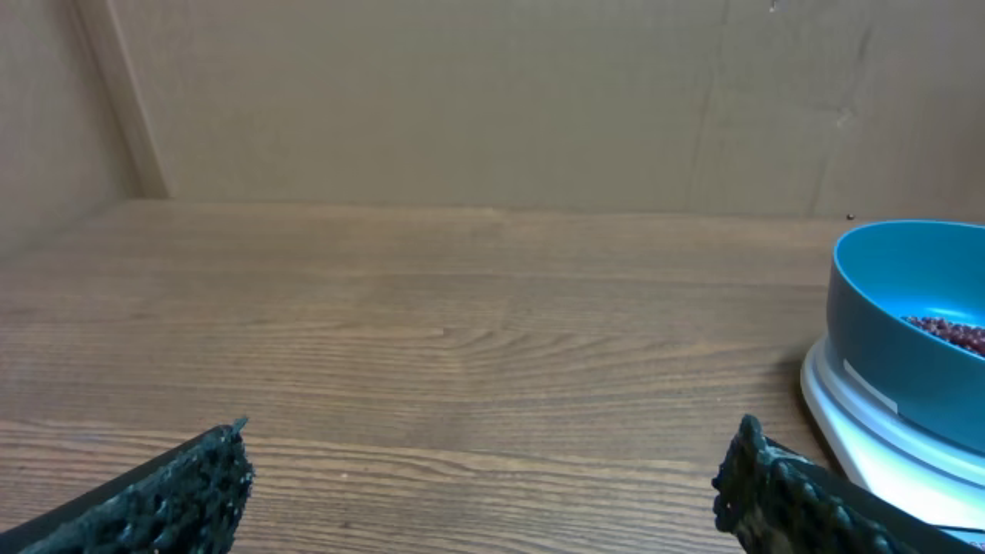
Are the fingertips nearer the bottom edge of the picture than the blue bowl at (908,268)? Yes.
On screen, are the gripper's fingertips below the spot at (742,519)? No.
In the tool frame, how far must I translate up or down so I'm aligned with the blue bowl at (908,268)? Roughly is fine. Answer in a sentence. The gripper should go 0.07 metres down.
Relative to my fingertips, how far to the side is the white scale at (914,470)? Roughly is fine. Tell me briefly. Estimate: 0.22 metres to the right.
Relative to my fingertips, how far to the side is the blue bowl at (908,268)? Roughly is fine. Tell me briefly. Estimate: 0.28 metres to the right.
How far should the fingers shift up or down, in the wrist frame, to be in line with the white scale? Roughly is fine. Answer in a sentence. Nudge it 0.13 metres down.
